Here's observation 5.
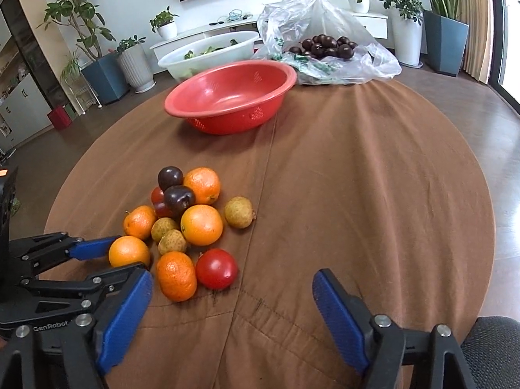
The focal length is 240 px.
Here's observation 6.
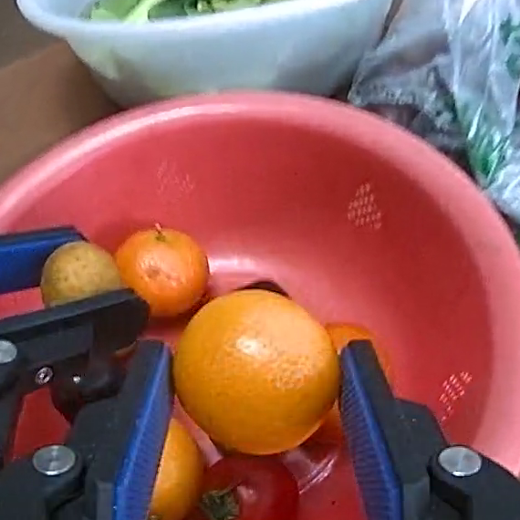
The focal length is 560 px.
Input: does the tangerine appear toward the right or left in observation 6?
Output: left
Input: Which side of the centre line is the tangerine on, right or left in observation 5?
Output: left
